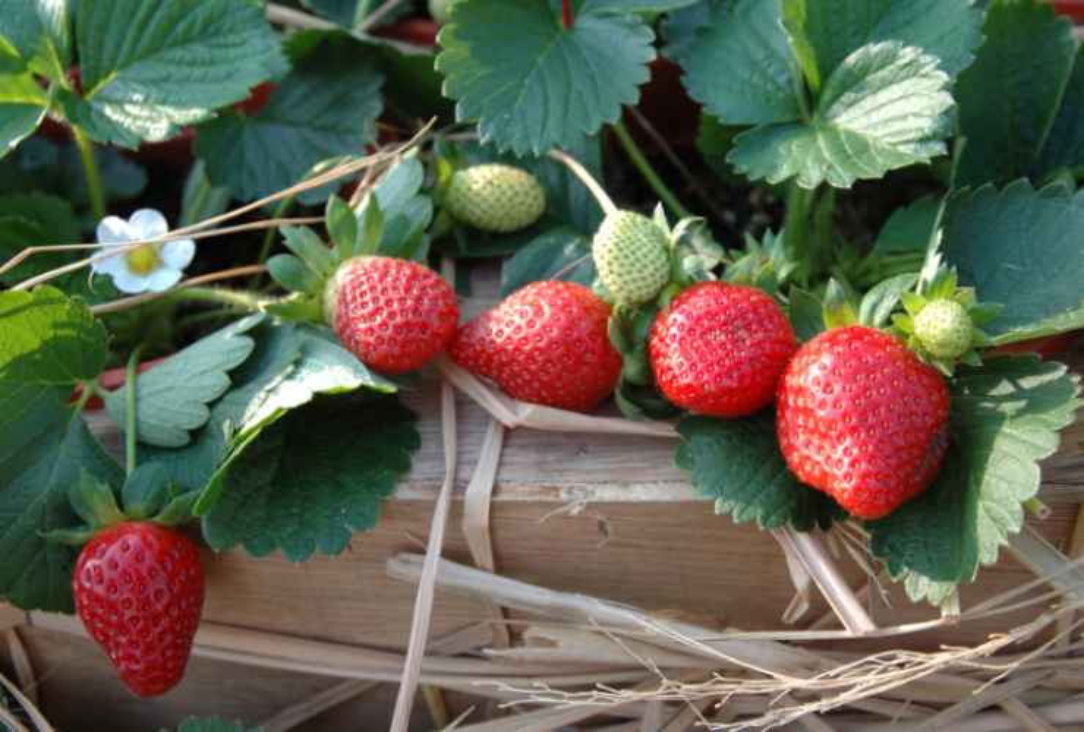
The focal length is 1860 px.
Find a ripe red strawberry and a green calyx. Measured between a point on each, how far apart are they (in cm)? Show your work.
Ripe red strawberry: at (863, 419), depth ~ 36.1 cm
Green calyx: at (134, 499), depth ~ 39.2 cm
Gap in the image plane ~ 15.0 cm
Depth gap = 39.2 - 36.1 = 3.1 cm
Distance = sqrt(gap in the image plane**2 + depth gap**2) = sqrt(15.0**2 + 3.1**2) = 15.3 cm
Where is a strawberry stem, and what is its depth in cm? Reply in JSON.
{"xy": [131, 412], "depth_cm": 40.7}
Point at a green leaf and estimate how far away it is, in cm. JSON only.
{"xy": [267, 396], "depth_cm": 39.2}
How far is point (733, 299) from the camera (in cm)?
38.2
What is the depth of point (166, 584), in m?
0.39
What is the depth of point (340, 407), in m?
0.41
